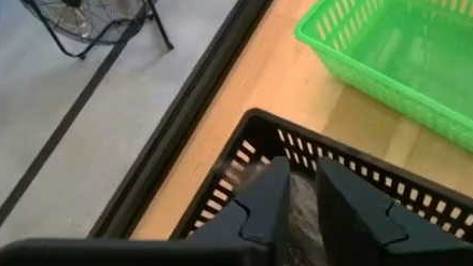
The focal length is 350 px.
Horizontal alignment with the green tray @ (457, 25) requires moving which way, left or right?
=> right
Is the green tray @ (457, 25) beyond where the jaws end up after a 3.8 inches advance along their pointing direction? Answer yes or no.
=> yes
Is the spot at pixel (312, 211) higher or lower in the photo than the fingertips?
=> lower
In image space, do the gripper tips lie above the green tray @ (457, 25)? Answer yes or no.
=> no
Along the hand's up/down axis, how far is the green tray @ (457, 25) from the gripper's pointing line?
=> 1.1 inches up
